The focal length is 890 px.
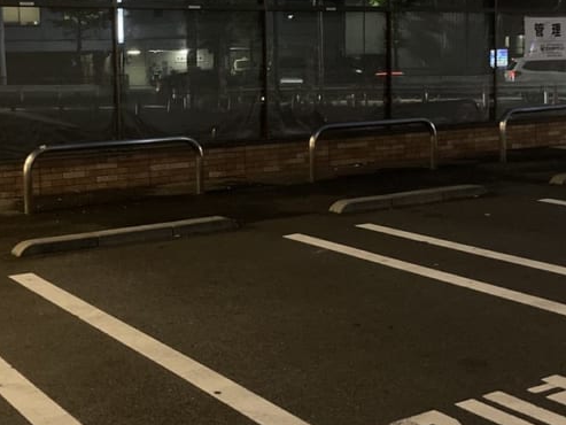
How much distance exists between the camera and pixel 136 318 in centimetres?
584

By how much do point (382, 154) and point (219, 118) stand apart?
2538mm

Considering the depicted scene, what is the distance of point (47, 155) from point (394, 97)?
522 centimetres

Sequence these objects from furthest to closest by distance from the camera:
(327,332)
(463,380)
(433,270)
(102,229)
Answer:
(102,229)
(433,270)
(327,332)
(463,380)

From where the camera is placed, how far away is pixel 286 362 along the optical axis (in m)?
5.01

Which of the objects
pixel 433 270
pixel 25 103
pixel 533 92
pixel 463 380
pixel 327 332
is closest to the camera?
pixel 463 380

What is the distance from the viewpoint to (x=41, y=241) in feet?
25.0

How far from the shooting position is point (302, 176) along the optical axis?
11.5 meters

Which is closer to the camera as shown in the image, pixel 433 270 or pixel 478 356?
pixel 478 356

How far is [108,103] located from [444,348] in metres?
6.35

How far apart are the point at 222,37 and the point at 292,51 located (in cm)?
106

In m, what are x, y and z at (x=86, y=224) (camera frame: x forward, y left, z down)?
(8.56, 1.88, 0.11)

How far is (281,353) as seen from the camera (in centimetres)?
516

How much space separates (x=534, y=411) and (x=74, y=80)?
24.0 feet

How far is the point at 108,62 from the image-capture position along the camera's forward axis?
10307 millimetres

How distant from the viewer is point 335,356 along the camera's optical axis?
5.09 meters

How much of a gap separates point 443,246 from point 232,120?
4.40 metres

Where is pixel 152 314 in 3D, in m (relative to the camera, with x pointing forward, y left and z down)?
(5.93, 0.86, 0.66)

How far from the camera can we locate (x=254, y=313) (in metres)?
5.95

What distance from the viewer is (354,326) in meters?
5.63

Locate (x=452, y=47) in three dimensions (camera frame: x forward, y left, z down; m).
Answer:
(13.13, -2.53, -2.45)

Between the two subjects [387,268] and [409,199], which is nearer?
[387,268]
